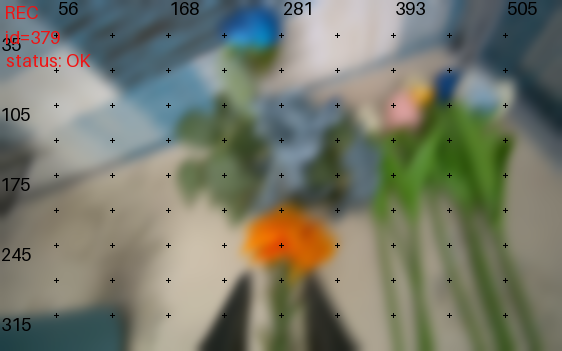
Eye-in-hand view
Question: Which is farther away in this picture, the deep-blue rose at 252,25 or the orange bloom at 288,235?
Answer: The deep-blue rose

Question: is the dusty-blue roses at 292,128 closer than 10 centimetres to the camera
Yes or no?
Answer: No

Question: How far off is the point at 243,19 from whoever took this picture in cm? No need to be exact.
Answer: 22 centimetres

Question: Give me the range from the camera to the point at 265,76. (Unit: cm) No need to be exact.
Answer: 35 centimetres

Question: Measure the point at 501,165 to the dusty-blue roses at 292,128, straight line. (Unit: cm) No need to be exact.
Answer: 21 centimetres

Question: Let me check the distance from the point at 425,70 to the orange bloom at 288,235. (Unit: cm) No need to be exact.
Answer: 32 centimetres

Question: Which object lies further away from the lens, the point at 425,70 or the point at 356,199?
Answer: The point at 425,70

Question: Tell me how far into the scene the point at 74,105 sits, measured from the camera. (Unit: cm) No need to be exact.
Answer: 35 centimetres

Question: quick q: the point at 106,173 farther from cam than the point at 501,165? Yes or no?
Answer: Yes

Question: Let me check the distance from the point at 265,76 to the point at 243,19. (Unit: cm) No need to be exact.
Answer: 13 centimetres

